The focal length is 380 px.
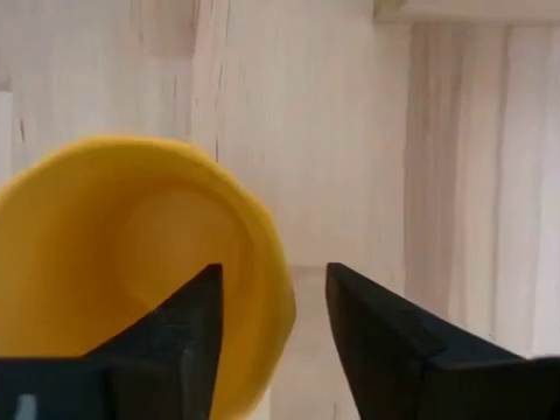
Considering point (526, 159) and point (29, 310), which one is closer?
point (29, 310)

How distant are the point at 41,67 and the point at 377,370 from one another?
0.670ft

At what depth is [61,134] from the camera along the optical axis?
18.4 cm

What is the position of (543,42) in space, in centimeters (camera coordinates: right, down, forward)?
(13.6, -8.7, 21.1)

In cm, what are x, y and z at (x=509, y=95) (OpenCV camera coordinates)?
(11.9, -6.0, 21.0)

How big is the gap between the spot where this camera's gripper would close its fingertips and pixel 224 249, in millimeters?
83

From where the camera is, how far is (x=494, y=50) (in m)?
0.208

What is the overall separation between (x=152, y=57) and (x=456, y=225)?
18.1 cm

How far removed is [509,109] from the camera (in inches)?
8.28

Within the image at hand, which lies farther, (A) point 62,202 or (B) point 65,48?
(B) point 65,48

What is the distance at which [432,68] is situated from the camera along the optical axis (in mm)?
205

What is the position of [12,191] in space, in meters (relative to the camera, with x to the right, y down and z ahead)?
(-0.070, -0.005, 0.093)

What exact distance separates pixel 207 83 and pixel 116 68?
4.7 cm

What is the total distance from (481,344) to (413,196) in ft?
0.484

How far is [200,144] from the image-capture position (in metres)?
0.192

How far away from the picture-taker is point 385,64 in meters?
0.202

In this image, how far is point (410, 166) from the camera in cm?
20.5

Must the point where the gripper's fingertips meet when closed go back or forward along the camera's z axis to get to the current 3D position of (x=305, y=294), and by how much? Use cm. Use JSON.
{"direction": "forward", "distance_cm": 9.1}

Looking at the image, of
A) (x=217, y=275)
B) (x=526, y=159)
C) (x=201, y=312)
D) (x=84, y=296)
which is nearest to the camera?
(x=201, y=312)

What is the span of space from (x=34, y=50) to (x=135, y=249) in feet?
0.373

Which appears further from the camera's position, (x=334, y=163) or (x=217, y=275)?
(x=334, y=163)

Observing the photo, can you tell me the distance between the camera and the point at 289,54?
196 millimetres

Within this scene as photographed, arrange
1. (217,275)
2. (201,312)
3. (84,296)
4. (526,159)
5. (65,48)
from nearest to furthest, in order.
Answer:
(201,312) < (217,275) < (84,296) < (65,48) < (526,159)

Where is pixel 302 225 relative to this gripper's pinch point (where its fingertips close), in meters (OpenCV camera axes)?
(0.011, -0.011, 0.090)

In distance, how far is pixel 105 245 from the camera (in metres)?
0.167

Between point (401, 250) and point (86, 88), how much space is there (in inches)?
7.21

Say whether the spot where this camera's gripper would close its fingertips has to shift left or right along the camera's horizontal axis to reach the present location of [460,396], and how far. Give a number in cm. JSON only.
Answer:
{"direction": "right", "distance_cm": 2.4}
